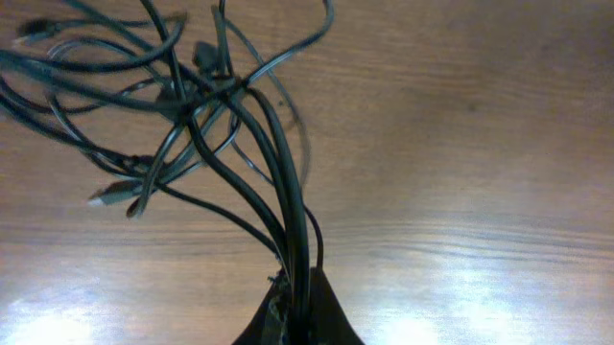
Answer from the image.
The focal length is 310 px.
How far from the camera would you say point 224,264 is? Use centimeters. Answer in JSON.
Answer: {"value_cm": 29.2}
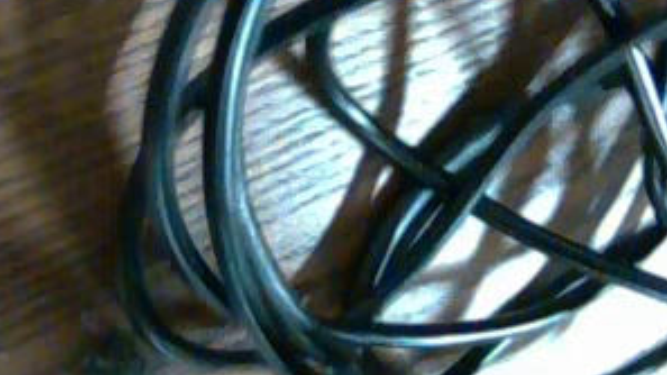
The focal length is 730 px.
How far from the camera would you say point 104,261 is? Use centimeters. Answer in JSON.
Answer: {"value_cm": 9.3}
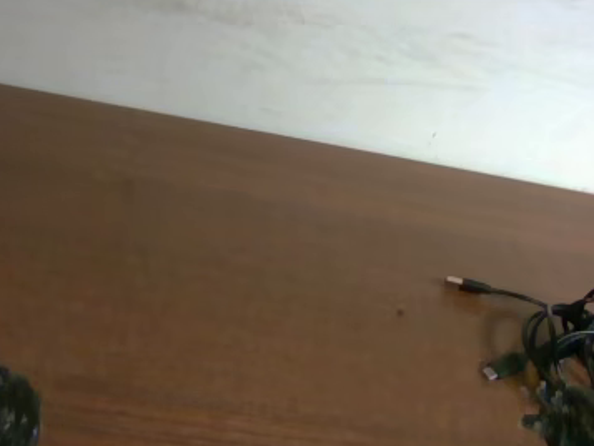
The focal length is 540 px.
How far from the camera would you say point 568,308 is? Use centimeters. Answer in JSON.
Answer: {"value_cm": 38.8}
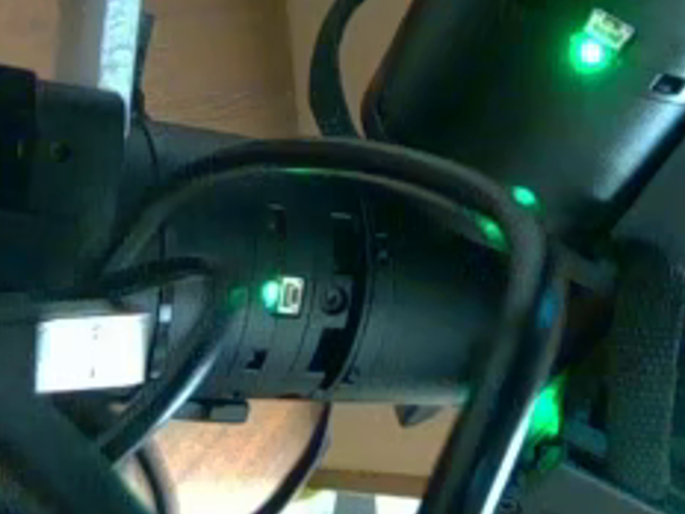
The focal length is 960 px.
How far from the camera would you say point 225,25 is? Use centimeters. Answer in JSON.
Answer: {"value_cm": 79.2}
